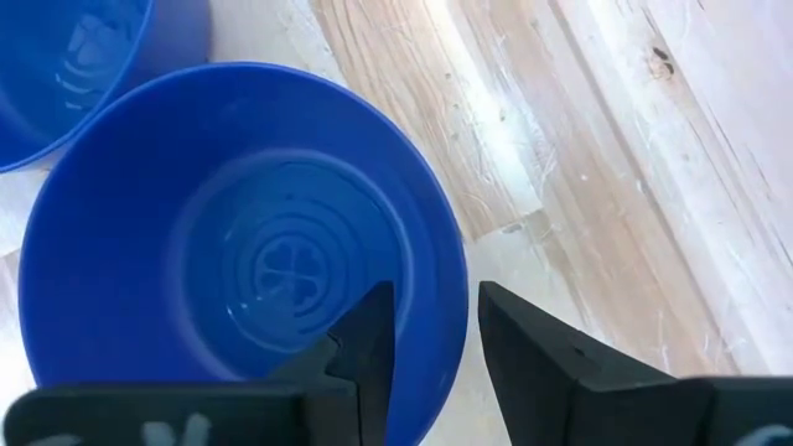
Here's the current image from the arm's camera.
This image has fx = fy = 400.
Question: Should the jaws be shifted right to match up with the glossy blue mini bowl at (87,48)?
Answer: no

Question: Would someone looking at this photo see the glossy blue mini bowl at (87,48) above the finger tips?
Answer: yes

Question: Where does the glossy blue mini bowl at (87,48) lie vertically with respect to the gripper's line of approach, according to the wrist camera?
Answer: up by 2.6 inches

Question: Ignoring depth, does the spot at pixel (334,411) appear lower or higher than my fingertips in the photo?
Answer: lower

